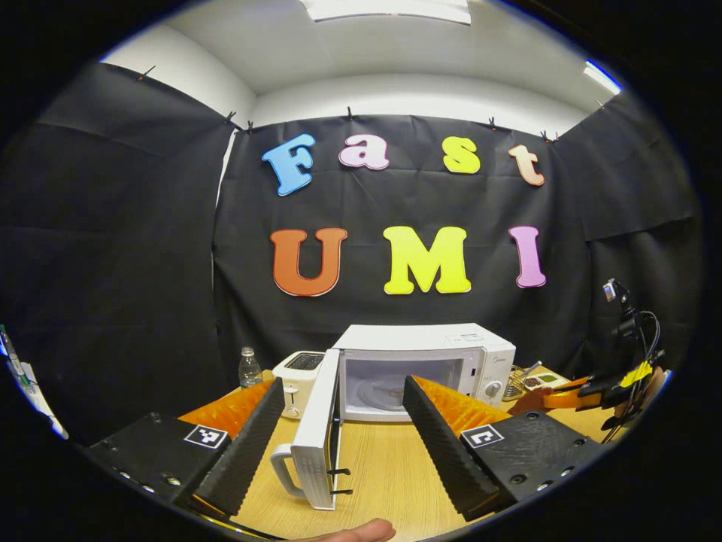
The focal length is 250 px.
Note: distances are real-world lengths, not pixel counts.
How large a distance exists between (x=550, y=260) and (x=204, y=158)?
153.5cm

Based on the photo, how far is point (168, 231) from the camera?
636 millimetres

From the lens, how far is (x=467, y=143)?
0.908 metres

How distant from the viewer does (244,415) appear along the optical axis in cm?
8.8

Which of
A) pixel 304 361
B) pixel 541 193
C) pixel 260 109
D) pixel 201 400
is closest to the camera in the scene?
pixel 304 361

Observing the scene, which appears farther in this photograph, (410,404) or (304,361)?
(304,361)

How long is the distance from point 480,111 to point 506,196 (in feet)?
2.122

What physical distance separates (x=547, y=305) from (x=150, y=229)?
1.547 m

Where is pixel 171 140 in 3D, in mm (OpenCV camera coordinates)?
(-728, -590, 579)

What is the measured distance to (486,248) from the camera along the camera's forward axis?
2.786ft

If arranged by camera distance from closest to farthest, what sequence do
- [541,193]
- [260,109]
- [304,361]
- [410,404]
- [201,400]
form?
[410,404] < [304,361] < [201,400] < [541,193] < [260,109]

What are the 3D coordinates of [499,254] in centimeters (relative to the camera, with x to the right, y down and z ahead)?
(54.3, -7.6, 83.3)

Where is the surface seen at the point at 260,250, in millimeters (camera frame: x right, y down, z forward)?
(-388, -92, 871)

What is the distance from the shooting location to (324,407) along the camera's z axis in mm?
221

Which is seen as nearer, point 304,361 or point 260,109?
point 304,361

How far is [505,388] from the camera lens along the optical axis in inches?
15.31

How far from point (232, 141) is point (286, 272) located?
0.811 meters

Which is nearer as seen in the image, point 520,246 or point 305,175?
point 520,246

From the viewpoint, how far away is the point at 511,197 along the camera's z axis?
85.2 centimetres

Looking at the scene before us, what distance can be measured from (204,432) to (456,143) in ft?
4.091

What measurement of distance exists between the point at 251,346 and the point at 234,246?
1.488 ft

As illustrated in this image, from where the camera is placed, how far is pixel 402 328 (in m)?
0.645

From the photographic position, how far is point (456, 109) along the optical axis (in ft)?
3.081
